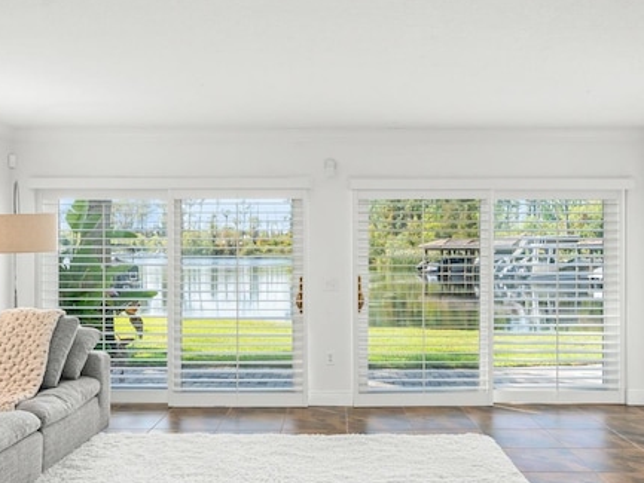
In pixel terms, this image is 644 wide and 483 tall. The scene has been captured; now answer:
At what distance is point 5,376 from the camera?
13.7 feet

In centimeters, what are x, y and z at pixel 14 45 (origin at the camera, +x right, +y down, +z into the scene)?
(-163, -104, 359)

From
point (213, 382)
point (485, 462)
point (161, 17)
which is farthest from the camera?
point (213, 382)

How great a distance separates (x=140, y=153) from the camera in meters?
5.98

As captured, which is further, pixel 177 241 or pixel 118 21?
pixel 177 241

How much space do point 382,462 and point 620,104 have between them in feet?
10.3

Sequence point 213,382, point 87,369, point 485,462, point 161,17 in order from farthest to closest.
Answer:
point 213,382 > point 87,369 > point 485,462 > point 161,17

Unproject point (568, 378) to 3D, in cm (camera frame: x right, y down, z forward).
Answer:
(222, 123, 593)

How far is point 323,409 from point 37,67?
11.4 feet

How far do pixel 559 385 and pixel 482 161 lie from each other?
2.13 m

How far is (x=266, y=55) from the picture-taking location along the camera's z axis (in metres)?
3.76

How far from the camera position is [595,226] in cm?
596

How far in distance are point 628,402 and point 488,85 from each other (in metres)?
3.32

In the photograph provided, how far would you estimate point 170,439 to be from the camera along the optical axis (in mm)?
4738

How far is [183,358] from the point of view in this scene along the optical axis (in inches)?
233

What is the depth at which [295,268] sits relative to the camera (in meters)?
5.94

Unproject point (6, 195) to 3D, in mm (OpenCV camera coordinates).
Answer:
(-2765, -402, 5919)

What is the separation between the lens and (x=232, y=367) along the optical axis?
19.3 feet

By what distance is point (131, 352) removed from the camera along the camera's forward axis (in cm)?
599

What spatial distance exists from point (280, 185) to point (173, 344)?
170 centimetres

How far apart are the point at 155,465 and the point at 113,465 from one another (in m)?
0.26

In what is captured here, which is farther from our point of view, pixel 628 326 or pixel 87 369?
pixel 628 326

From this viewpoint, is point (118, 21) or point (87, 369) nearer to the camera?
point (118, 21)
